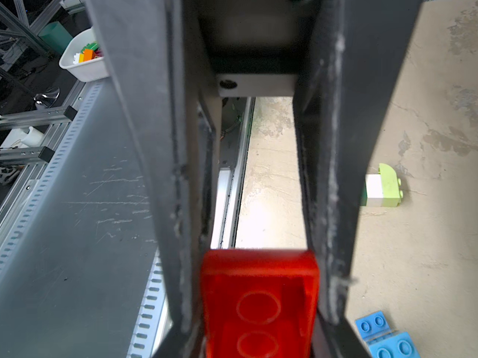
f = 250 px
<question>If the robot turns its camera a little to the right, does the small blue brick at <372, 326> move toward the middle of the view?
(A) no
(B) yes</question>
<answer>B</answer>
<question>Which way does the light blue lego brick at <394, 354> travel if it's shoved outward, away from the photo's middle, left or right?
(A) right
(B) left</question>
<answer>A</answer>
